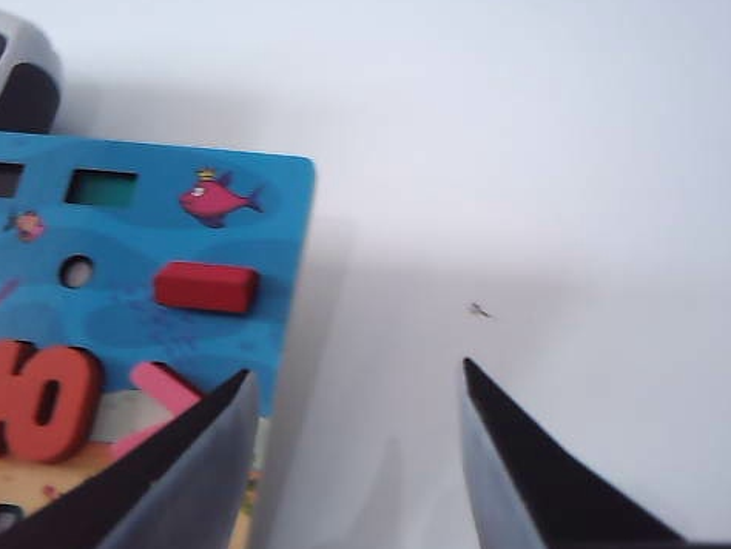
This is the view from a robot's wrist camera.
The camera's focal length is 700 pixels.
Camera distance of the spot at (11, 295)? 25.4 centimeters
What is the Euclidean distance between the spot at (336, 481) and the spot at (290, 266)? 7.8 centimeters
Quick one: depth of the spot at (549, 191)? 31.8 centimeters
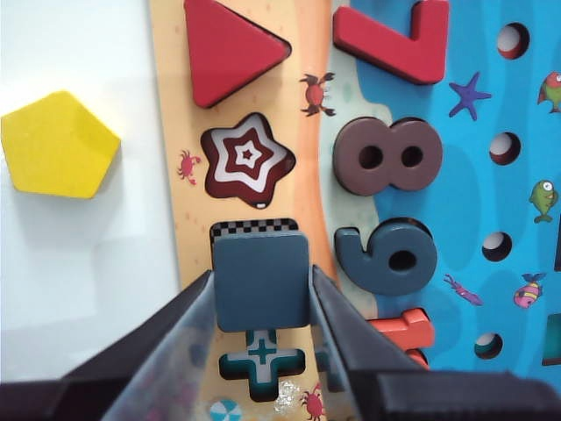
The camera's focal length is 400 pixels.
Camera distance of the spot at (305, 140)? 14.6 centimeters
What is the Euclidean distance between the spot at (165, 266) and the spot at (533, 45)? 15.9 centimeters
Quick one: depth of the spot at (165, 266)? 15.3 centimeters
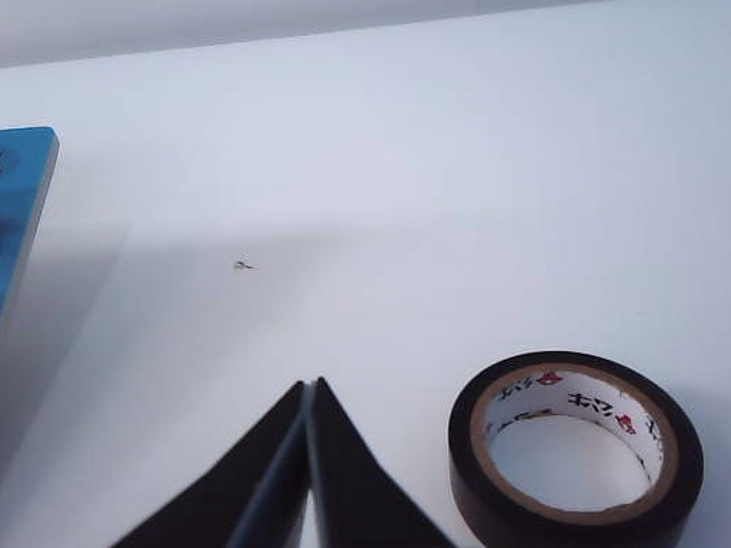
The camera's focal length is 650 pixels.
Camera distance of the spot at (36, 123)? 42.2 centimeters
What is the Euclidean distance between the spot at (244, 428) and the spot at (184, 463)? 2.1 centimeters
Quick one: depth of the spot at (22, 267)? 22.2 centimeters
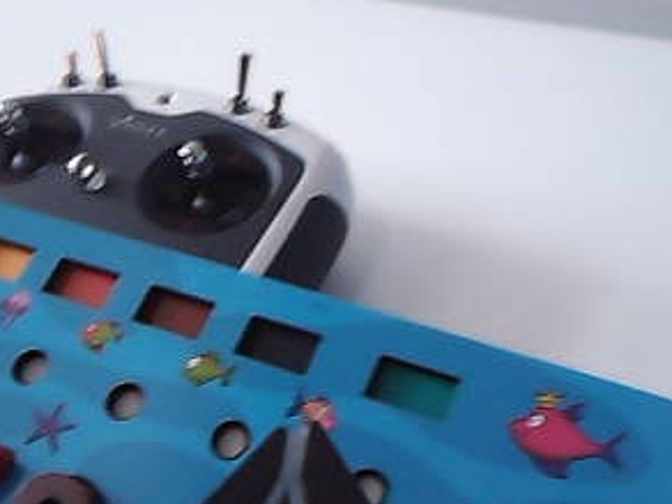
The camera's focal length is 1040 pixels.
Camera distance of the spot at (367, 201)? 46.1 centimeters
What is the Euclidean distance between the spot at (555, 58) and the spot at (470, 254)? 15.2 centimeters
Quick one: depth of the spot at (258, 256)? 36.1 centimeters
